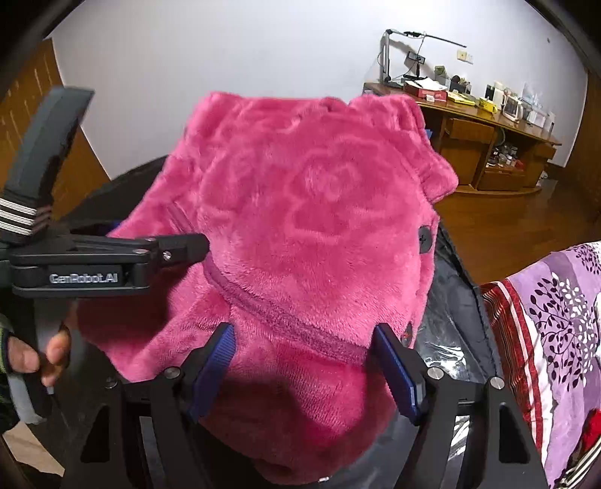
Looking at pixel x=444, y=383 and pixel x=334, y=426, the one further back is pixel x=334, y=426.
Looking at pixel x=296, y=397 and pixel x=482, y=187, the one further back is pixel x=482, y=187.
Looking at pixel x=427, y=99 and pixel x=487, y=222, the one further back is pixel x=487, y=222.
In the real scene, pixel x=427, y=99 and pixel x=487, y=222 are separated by 88.8 centimeters, point to point.
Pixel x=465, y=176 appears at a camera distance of 126.4 centimeters.
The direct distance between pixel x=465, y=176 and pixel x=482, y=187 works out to 20.8 centimeters.
